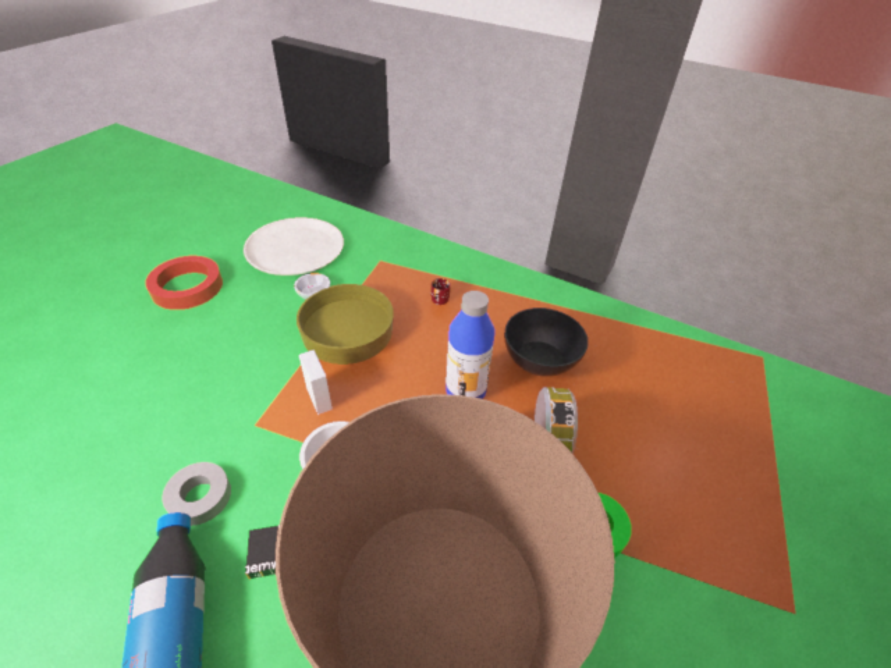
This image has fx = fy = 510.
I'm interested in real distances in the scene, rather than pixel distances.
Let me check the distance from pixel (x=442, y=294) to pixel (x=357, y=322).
Approx. 13.7 centimeters.

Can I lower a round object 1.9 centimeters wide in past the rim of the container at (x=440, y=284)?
Yes.

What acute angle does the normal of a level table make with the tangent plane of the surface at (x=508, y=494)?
Approx. 9 deg.

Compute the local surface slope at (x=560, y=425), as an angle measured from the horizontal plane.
Approx. 37 deg.

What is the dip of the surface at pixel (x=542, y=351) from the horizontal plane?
Approx. 0 deg.

